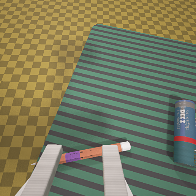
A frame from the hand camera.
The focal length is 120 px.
Judge whether the point at (83, 40) lies more than 8.5 cm away from the camera. Reply YES or NO.
YES
how far is the battery at (185, 134) from the pencil at (89, 153) in real life
It comes to 9.4 cm.
What's the camera depth reading for the battery at (185, 134)?
Close to 12.1 cm.
How far is the point at (10, 89) to the point at (171, 113)?
Looks like 19.8 cm.
Camera-wise, the point at (54, 115) or the pencil at (89, 153), which is closer?
Closer: the pencil at (89, 153)
So how far away from us is the point at (171, 113) in this picture?
It's about 14.8 cm away.
What's the distance from my viewpoint to the point at (164, 129)?
That's 13.9 cm.
